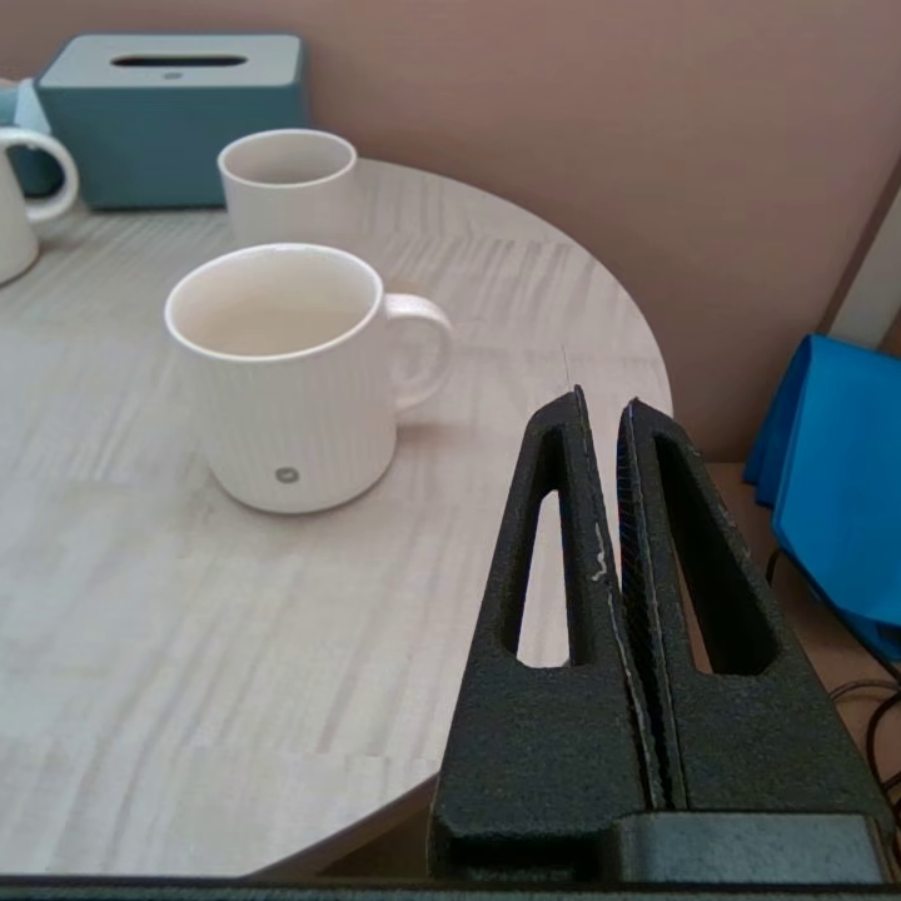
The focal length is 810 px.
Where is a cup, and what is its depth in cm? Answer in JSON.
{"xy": [295, 374], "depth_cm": 32.7}
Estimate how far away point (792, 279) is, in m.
0.808
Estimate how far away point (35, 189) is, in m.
0.567
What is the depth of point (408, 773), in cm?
29.5
